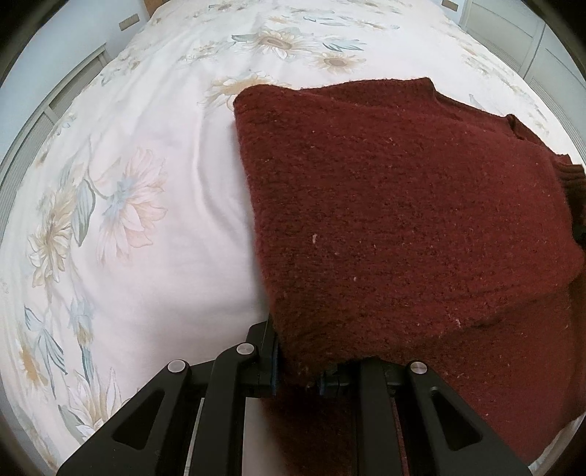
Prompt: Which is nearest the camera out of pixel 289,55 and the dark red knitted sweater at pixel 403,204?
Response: The dark red knitted sweater at pixel 403,204.

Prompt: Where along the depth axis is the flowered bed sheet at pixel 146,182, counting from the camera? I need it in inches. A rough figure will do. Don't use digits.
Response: Six inches.

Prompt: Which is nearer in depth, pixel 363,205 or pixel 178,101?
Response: Pixel 363,205.

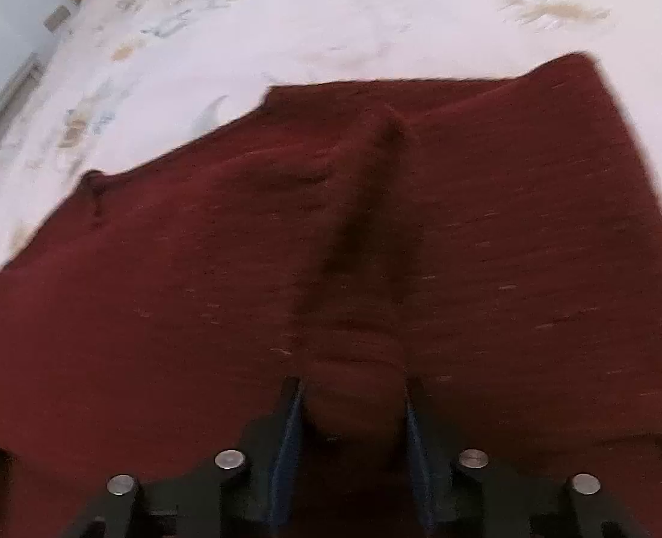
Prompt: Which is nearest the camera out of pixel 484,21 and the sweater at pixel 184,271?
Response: The sweater at pixel 184,271.

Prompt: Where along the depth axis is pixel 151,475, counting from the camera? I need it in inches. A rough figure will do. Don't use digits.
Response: Five inches.

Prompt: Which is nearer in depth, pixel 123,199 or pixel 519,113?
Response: Pixel 519,113.

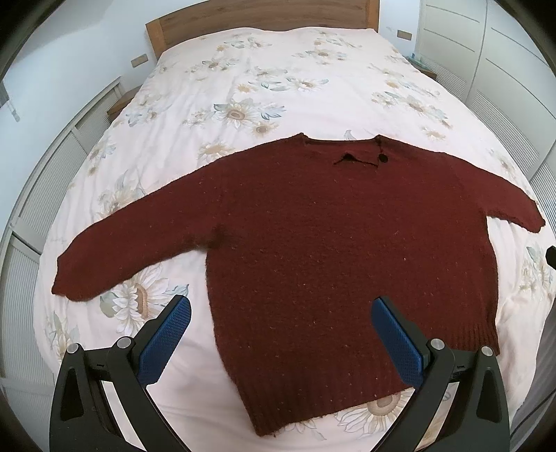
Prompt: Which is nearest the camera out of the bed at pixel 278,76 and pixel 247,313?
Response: Pixel 247,313.

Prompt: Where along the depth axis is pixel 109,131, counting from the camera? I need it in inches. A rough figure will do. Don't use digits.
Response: Twenty-three inches.

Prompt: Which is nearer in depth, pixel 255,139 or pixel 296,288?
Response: Pixel 296,288.

